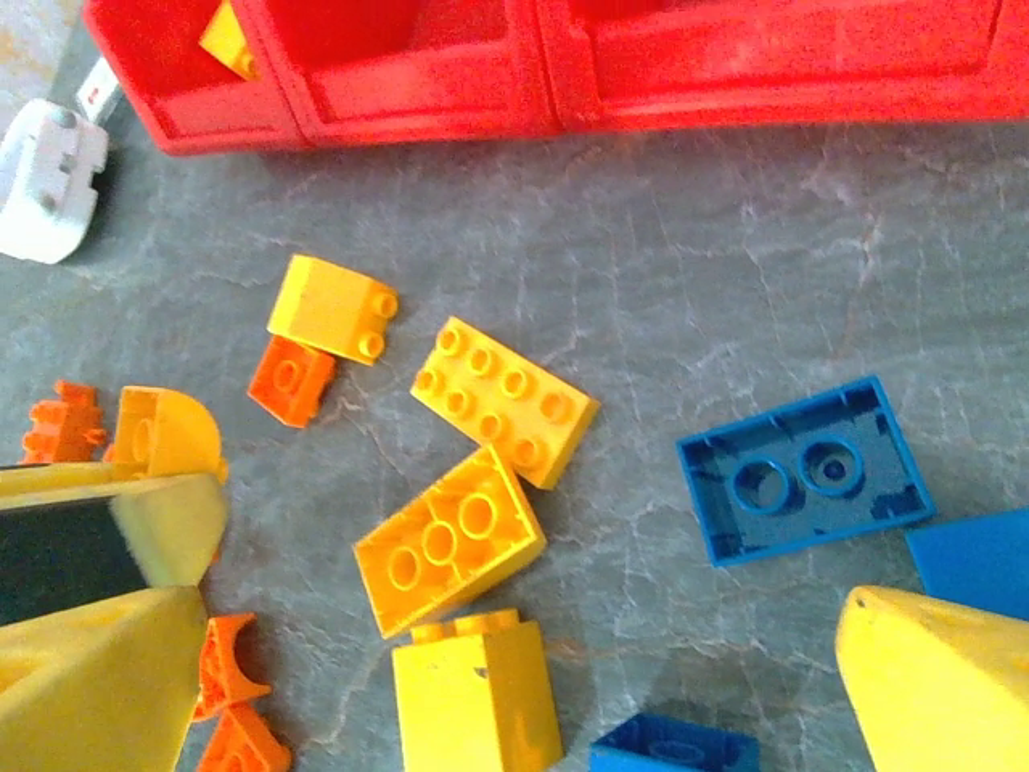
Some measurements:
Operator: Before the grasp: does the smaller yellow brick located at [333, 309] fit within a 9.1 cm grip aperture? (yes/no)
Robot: Yes
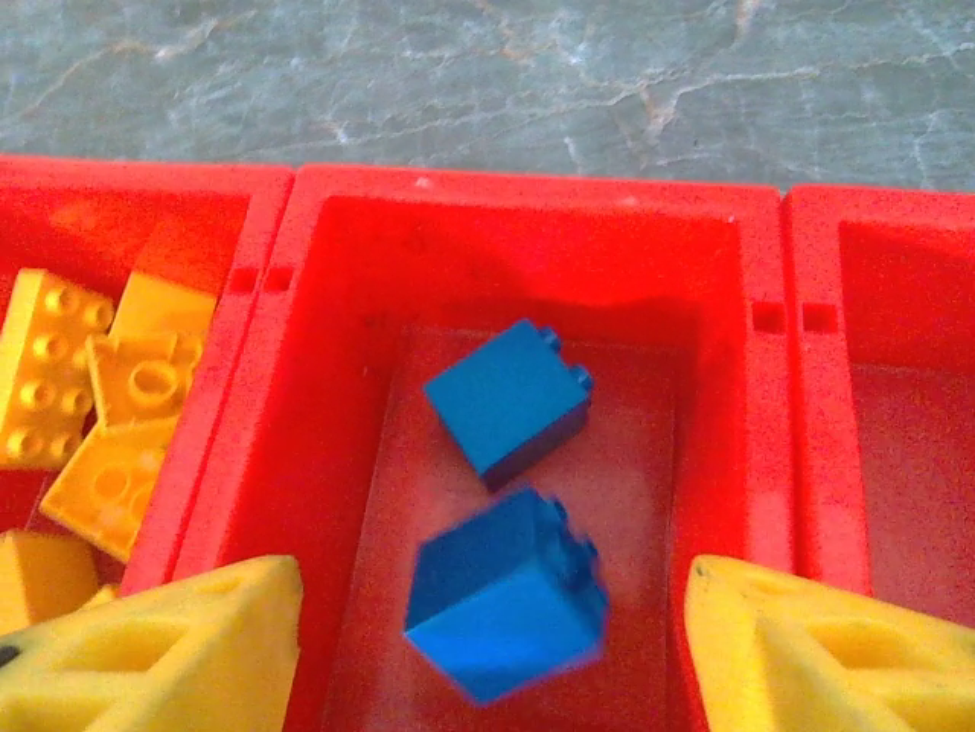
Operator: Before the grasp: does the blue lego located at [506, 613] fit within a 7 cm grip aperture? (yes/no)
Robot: Yes
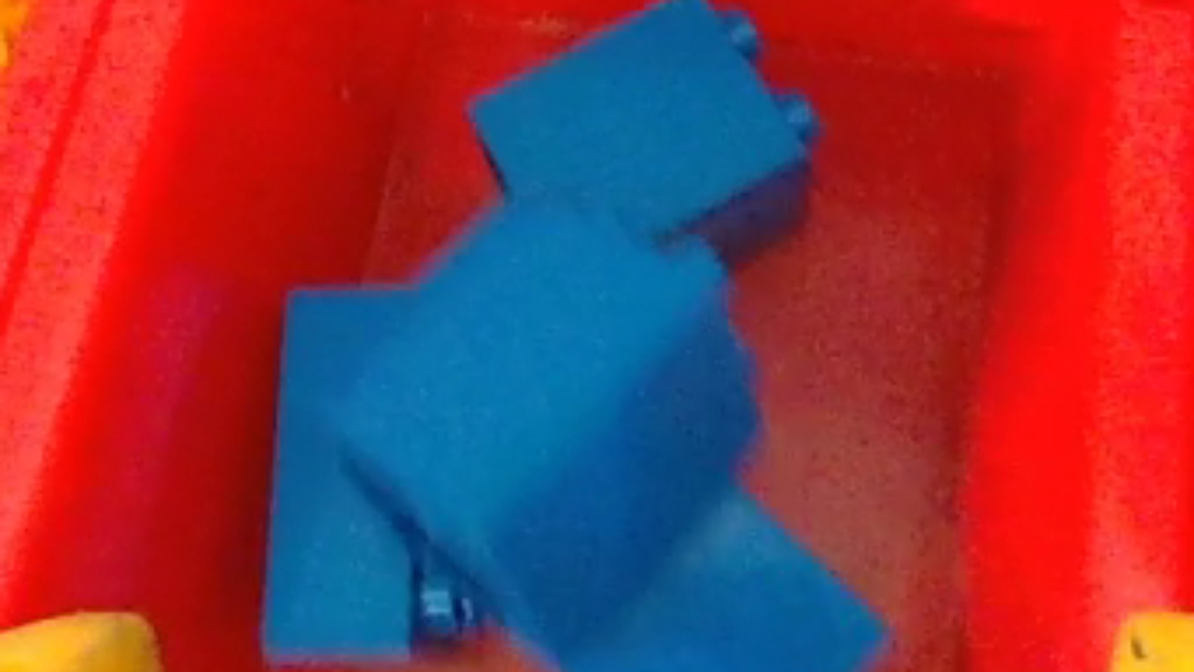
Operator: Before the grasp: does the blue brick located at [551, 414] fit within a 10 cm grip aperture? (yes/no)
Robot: Yes
